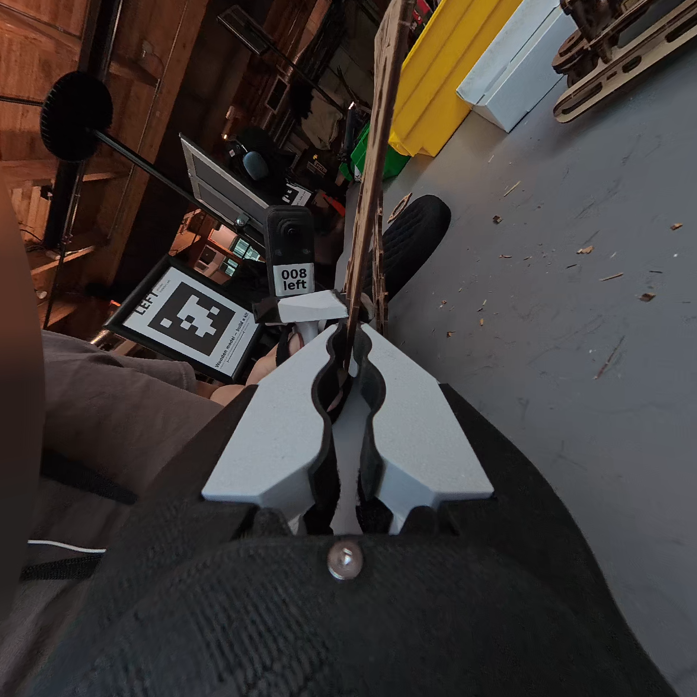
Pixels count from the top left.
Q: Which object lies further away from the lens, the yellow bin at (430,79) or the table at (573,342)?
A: The yellow bin.
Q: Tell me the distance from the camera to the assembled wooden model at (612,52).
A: 15.9 cm.
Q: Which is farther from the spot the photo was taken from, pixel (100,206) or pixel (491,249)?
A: Pixel (100,206).
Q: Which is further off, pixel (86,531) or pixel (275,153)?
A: Pixel (275,153).
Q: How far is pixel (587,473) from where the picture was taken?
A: 9.4 cm.
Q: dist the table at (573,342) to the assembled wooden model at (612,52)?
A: 16.7 cm.
